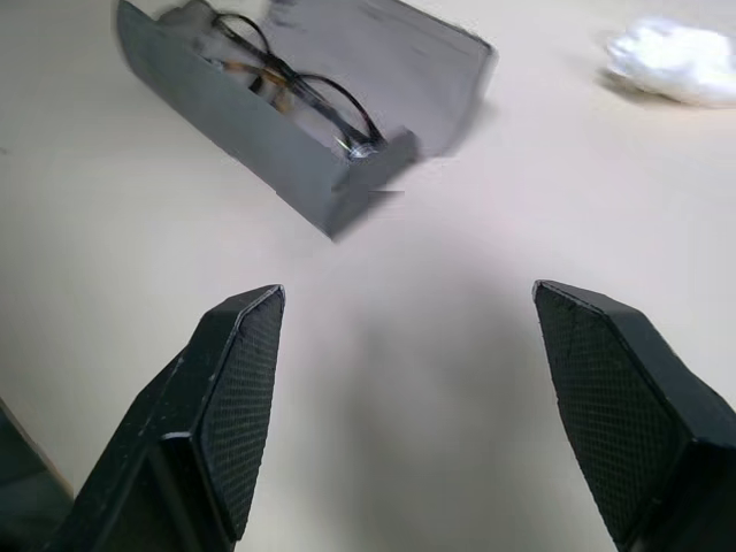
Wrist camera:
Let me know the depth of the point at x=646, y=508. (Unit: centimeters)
About 6 cm
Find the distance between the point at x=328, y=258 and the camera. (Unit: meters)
About 0.19 m
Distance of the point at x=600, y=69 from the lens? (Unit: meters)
About 0.28 m
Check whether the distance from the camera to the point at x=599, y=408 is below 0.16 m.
Yes
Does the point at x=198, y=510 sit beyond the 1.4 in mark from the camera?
Yes
